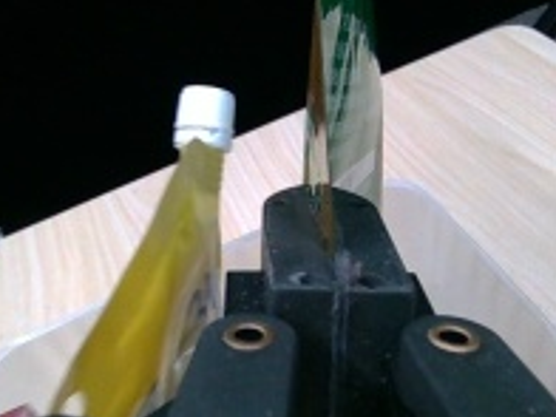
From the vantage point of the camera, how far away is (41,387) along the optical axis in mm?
303

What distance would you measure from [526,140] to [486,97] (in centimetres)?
5.8

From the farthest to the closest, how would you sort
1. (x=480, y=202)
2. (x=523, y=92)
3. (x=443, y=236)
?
1. (x=523, y=92)
2. (x=480, y=202)
3. (x=443, y=236)

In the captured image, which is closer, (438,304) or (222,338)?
(222,338)

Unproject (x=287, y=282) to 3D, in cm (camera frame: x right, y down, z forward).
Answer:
(0.1, 0.9, 8.0)

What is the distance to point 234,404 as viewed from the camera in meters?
0.061

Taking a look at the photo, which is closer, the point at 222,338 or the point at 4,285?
the point at 222,338

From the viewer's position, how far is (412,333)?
0.073m

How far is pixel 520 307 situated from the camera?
26.1 cm

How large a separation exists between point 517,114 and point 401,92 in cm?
9.6

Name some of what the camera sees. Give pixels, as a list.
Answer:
- bag [341,21]

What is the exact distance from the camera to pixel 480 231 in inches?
15.92

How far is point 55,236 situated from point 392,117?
286 mm

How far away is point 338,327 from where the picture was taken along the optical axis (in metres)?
0.079

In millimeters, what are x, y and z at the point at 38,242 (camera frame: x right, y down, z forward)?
(-190, 27, 479)

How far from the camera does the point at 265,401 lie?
61mm

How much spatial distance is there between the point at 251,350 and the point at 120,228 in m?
0.419

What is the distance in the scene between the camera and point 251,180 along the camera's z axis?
1.571 feet
